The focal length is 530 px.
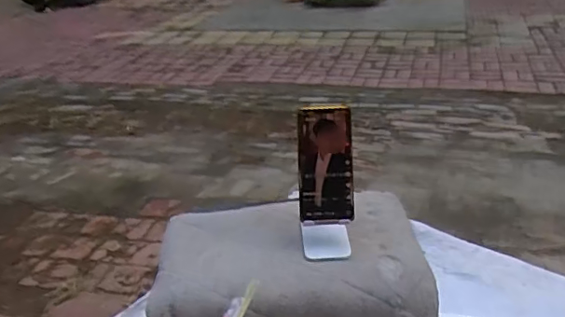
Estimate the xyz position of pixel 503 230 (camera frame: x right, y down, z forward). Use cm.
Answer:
(59.1, 19.3, 140.8)

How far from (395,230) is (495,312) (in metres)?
0.554

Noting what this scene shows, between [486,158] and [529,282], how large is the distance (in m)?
0.760

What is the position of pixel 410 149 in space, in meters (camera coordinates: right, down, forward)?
(0.491, -0.034, 2.021)

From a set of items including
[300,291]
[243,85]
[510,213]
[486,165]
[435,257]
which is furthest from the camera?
[243,85]

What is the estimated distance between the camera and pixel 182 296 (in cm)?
69.7

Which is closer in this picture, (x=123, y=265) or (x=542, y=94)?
(x=123, y=265)

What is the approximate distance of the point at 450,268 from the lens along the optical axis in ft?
4.172

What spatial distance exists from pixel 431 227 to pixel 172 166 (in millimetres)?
891

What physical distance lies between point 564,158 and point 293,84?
143.7 cm

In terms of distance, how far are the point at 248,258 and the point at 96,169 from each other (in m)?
1.254

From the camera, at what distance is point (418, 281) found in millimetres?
678

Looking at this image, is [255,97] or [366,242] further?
[255,97]

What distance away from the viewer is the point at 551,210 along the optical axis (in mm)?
1487

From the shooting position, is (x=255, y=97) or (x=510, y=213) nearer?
(x=510, y=213)

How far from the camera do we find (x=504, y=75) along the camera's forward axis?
2.720 metres

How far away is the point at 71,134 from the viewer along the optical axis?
2.160 metres

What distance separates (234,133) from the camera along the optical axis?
2.138 metres

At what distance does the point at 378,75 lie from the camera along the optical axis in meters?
2.912

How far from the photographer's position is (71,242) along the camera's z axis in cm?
148.1

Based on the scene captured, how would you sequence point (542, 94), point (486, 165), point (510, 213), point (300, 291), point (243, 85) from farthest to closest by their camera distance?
point (243, 85)
point (542, 94)
point (486, 165)
point (510, 213)
point (300, 291)

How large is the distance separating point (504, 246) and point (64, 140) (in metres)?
1.652

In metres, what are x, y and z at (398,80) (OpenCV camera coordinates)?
(0.622, -0.417, 2.825)
